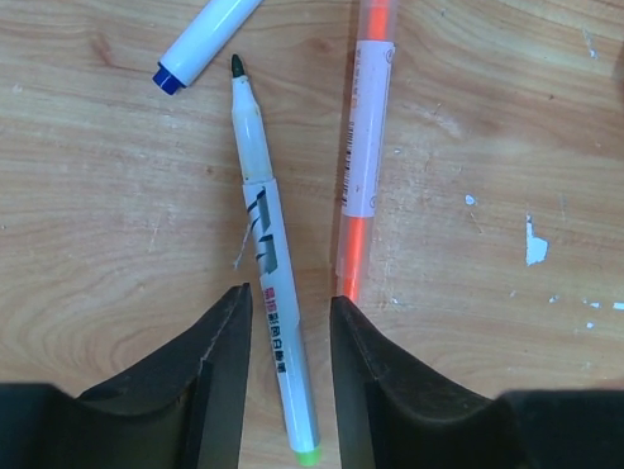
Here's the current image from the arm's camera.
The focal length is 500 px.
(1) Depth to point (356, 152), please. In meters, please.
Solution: 0.141
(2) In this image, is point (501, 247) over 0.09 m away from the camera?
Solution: yes
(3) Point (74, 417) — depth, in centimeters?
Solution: 4.0
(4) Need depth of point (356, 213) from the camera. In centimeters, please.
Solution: 14.5
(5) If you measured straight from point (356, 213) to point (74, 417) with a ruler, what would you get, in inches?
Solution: 4.4
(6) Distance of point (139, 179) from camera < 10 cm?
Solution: no
